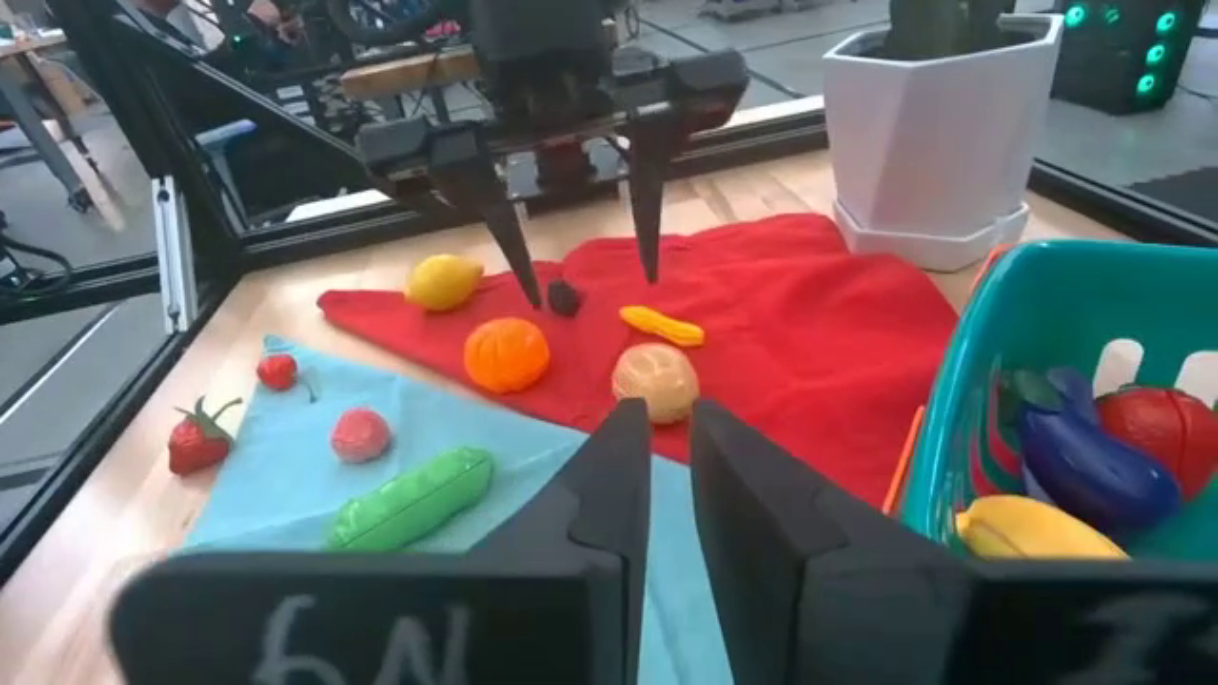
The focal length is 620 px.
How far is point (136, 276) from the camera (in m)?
0.624
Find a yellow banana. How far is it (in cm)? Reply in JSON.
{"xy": [1028, 524], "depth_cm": 22.1}
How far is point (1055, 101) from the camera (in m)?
3.046
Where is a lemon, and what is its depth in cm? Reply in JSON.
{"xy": [444, 282], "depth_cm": 47.1}
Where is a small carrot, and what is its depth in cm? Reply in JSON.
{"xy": [663, 326], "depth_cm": 40.5}
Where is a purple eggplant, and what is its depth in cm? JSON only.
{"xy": [1076, 457], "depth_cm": 23.6}
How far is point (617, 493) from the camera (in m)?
0.073
